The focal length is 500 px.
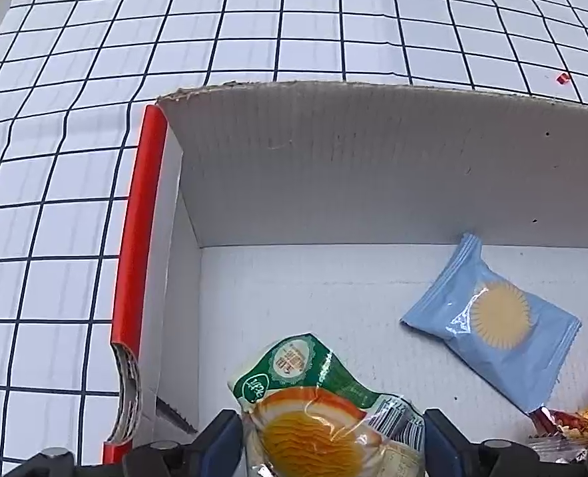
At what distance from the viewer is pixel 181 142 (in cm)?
19.3

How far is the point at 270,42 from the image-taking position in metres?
0.355

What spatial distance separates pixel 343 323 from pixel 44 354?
158mm

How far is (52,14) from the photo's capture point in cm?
38.4

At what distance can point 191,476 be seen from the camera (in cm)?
9.4

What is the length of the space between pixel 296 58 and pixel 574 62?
0.238 meters

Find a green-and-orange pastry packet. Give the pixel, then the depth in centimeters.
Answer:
(329,444), 12.4 centimeters

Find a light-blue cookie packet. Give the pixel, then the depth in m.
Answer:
(495, 318), 0.227 m

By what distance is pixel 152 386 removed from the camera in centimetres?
14.5

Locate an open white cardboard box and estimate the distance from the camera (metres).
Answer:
(402, 158), 0.209 metres

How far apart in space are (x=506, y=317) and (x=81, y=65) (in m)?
0.343

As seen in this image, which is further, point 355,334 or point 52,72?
point 52,72

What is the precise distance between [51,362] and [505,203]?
246mm

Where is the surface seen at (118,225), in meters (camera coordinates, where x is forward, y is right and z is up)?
(0.275, -0.100, 0.009)

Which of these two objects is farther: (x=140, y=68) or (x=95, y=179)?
(x=140, y=68)

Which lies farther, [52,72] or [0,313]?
[52,72]

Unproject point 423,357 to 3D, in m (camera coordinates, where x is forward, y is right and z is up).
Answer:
(0.235, 0.064, -0.058)

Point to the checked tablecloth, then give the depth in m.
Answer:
(202,58), 0.346 m

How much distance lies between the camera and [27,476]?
0.264 feet

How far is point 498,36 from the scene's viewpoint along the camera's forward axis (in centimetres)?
37.1

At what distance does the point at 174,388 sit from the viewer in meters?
0.180
